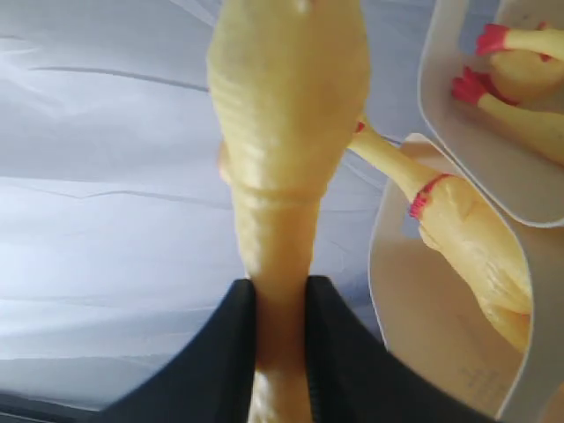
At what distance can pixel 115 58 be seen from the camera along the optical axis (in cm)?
50.8

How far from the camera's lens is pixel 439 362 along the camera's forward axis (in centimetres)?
36.6

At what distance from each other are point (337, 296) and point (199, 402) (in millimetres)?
47

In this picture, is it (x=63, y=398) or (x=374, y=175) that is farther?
(x=63, y=398)

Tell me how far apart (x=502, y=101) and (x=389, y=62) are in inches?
7.72

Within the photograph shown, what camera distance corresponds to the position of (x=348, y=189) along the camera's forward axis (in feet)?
2.03

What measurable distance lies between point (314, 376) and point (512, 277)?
26.6 centimetres

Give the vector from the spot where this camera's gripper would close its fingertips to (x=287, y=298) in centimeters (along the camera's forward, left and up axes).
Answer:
(-1.3, 0.0, 0.8)

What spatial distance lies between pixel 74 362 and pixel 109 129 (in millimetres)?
516

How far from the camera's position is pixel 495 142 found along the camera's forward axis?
325 millimetres

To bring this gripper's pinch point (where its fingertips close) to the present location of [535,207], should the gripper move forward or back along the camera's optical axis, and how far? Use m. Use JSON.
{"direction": "forward", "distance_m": 0.108}

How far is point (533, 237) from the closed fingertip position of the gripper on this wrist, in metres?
0.17

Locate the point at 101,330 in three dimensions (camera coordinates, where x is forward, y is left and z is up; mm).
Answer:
(772, 315, -243)

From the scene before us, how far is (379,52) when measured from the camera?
20.67 inches

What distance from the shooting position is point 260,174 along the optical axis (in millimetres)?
97

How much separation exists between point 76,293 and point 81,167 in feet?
0.79

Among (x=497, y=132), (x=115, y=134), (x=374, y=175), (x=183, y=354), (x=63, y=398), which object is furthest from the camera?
(x=63, y=398)

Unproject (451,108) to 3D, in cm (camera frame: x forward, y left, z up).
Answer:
(36.7, -14.4, 7.1)

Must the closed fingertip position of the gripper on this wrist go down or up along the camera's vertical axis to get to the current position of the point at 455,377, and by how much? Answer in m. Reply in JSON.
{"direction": "down", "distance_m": 0.115}

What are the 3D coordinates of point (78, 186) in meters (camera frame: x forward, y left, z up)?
(0.598, 0.276, 0.009)

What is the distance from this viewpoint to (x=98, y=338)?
788mm

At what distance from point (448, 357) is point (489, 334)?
47 millimetres

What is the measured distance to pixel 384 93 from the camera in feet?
1.80

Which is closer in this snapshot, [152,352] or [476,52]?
[476,52]

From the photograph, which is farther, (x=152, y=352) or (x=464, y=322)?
(x=152, y=352)

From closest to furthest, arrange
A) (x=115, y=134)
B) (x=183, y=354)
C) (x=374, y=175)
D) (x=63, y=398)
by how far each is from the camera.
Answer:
1. (x=183, y=354)
2. (x=115, y=134)
3. (x=374, y=175)
4. (x=63, y=398)

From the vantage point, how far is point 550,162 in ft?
0.96
